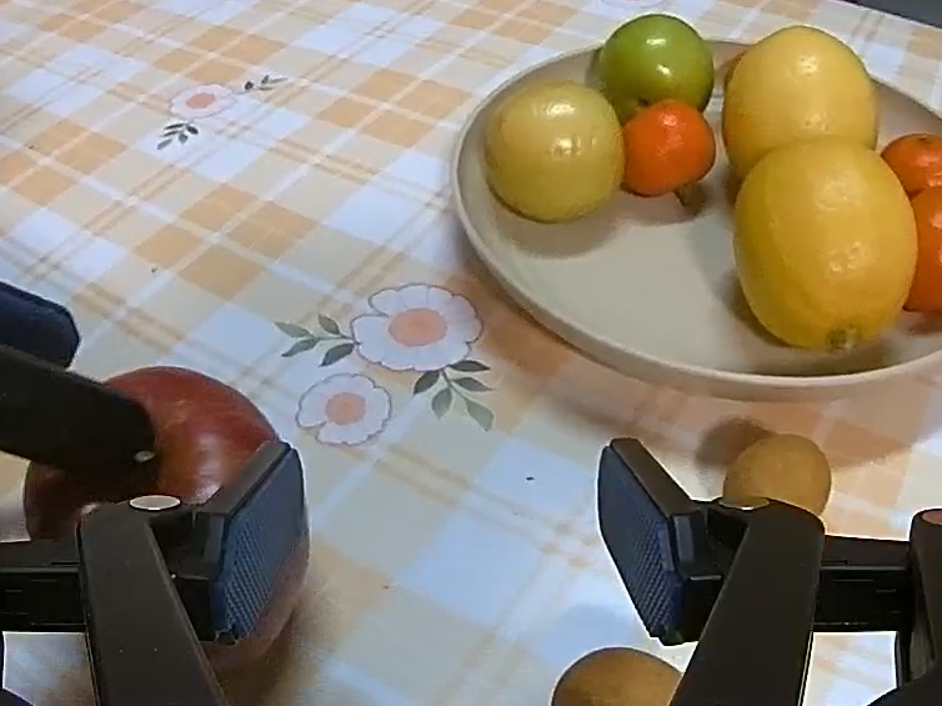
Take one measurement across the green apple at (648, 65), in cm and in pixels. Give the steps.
Actual size ≈ 4.5 cm
Edges: (593, 74), (711, 56)
Size in pixels = √((711 - 593)² + (74 - 56)²) = 119 px
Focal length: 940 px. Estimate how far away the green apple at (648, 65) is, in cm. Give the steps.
Depth = focal length · actual size / size in pixels = 940 · 4.5 / 119 = 35.5 cm
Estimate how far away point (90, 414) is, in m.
0.163
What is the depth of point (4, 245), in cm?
32.2
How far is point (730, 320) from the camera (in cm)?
27.4
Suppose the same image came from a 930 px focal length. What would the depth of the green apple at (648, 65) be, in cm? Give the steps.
Depth = focal length · actual size / size in pixels = 930 · 4.5 / 119 = 35.2 cm
